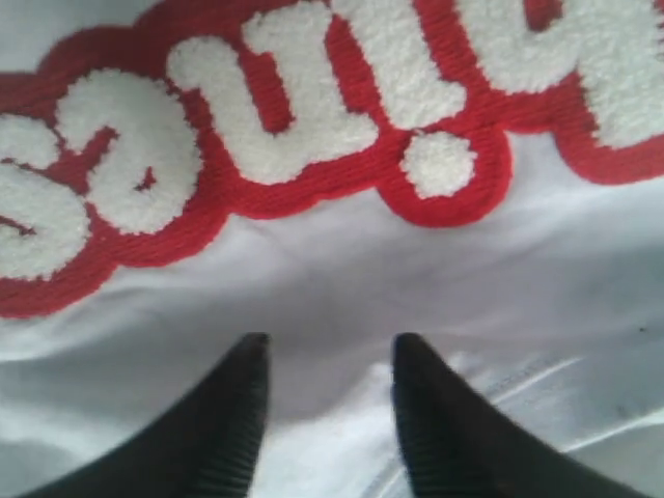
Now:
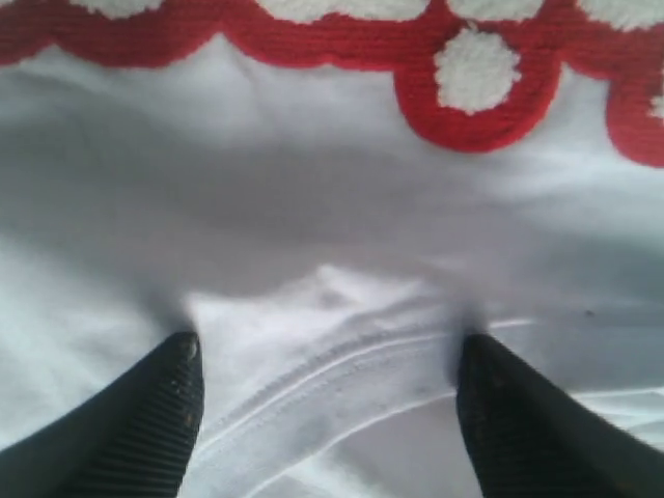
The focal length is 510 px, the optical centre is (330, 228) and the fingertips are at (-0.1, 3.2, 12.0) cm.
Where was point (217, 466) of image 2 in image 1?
out of view
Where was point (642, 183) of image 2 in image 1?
[626, 198]
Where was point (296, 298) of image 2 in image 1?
[362, 400]
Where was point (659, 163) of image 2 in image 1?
[628, 180]
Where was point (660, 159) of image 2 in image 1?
[627, 176]
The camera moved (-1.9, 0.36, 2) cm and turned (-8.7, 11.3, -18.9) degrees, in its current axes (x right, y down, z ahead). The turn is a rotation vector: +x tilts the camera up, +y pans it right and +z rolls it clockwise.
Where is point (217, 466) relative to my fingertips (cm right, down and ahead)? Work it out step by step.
In image 1: out of view, so can't triangulate
Depth by eye: about 13.1 cm
Right of the camera = (x - centre x) * depth / focal length = (217 - 330) * 13.1 / 510 = -2.9 cm
Down from the camera = (y - centre y) * depth / focal length = (466 - 228) * 13.1 / 510 = 6.1 cm
From the fingertips = (right, down, depth) - fingertips = (-2.9, 6.1, 13.1) - (-0.1, 3.2, 12.0) = (-2.8, 2.9, 1.1) cm
Would closing now pinch that exact spot? no
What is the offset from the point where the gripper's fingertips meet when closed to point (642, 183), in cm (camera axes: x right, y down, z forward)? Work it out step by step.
In image 1: (626, 198)
Lens distortion: small
With the camera's turn undone = (626, 198) rotated by (8.7, -11.3, 18.9) degrees = (513, 201)
Shift in x = 513 - 642 = -129 px
Pixels from centre = 513 - 330 = 183 px
Depth = (focal length * move right - pixels from centre * move ahead) / shift = (510 * (-1.9) - 183 * 2) / (-129) = (-969 - 366) / (-129) = -1335 / (-129) = 10.3 cm
Right of the camera = (x - centre x) * depth / focal length = (642 - 330) * 10.3 / 510 = 6.3 cm
Down from the camera = (y - centre y) * depth / focal length = (183 - 228) * 10.3 / 510 = -0.9 cm
From the fingertips = (right, down, depth) - fingertips = (6.3, -0.9, 10.3) - (-0.1, 3.2, 12.0) = (6.4, -4.1, -1.7) cm
Would closing now pinch that exact spot? no
